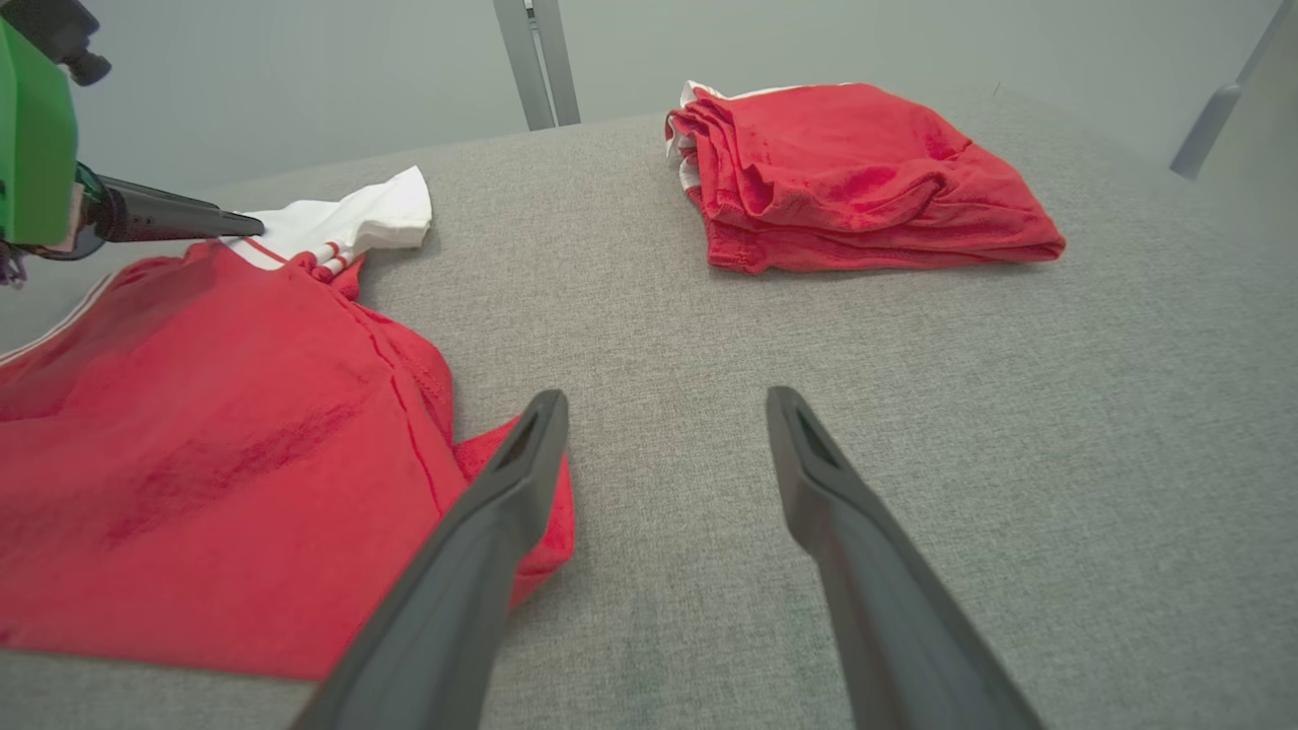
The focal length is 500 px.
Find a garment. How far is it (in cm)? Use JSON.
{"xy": [836, 180], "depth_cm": 21.2}
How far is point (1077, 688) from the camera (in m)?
0.136
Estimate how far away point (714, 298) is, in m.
0.236
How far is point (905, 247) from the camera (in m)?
0.232
